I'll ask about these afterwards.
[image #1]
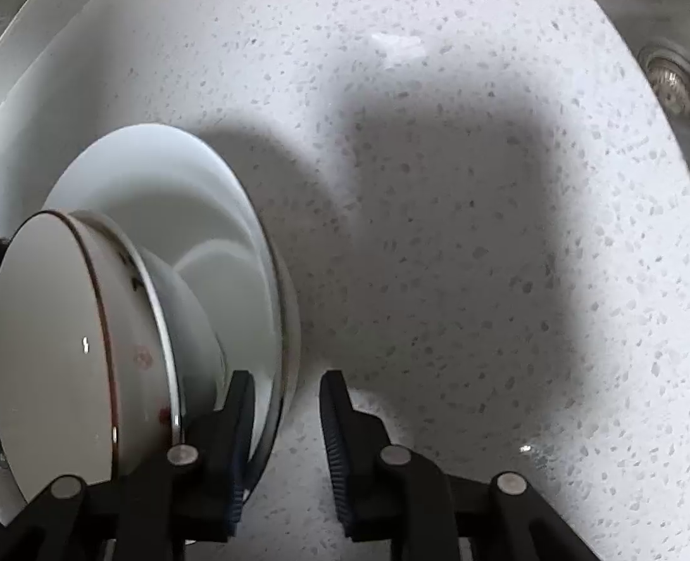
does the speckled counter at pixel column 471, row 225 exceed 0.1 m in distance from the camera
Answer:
Yes
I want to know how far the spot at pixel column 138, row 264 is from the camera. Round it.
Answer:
About 0.09 m
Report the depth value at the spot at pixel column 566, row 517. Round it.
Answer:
About 0.11 m
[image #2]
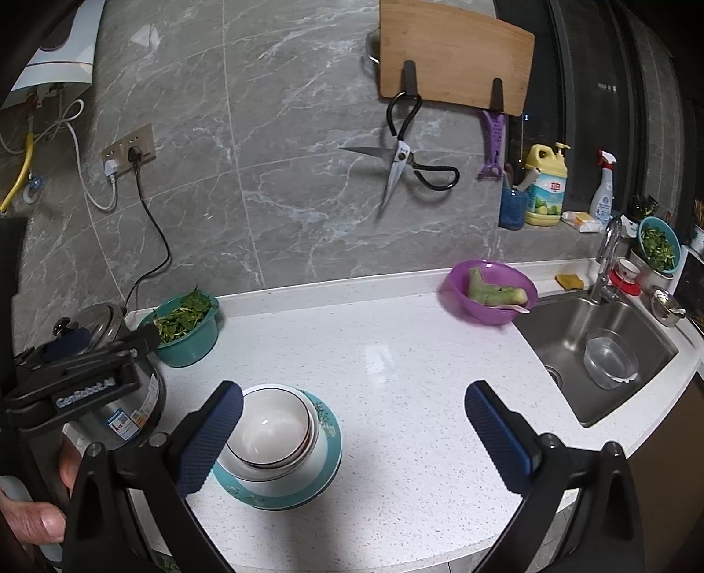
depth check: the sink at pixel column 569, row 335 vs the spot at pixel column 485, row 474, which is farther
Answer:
The sink at pixel column 569, row 335
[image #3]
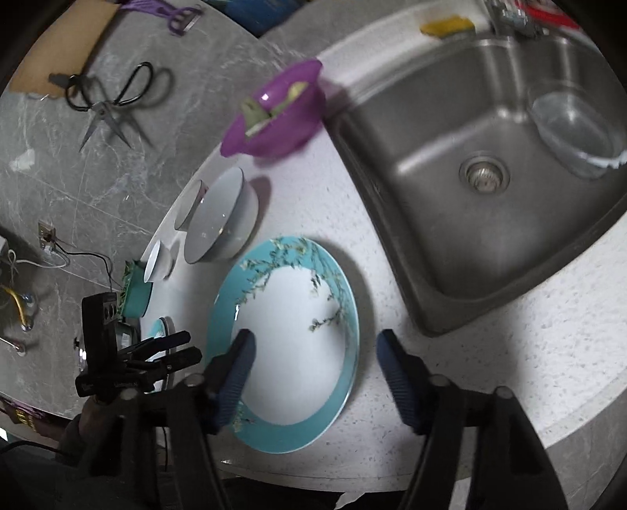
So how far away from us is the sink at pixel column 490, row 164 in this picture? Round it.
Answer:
About 0.34 m
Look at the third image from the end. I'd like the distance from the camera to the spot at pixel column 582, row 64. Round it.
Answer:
About 0.12 m
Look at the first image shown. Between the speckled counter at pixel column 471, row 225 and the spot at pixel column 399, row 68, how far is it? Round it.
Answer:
About 0.07 m
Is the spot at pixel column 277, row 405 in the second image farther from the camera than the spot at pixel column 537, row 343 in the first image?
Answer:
Yes
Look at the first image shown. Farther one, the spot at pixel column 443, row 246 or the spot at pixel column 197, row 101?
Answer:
The spot at pixel column 197, row 101
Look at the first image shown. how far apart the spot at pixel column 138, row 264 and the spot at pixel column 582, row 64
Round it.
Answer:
About 0.18 m
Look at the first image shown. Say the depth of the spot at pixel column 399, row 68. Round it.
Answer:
About 0.14 m
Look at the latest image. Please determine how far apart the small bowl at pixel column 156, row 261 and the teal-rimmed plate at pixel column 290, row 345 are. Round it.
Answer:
About 0.45 m
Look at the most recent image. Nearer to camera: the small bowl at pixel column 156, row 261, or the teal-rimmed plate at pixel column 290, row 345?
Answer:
The teal-rimmed plate
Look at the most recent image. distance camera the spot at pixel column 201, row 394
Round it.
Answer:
About 0.07 m
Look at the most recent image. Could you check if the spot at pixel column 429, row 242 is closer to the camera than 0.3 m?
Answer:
No
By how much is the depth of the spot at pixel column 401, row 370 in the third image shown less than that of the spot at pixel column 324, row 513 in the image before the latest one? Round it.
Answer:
0.19 m
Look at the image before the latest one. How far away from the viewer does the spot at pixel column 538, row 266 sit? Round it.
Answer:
About 0.66 m
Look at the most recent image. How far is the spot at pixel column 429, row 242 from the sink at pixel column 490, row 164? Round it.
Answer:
About 0.21 m
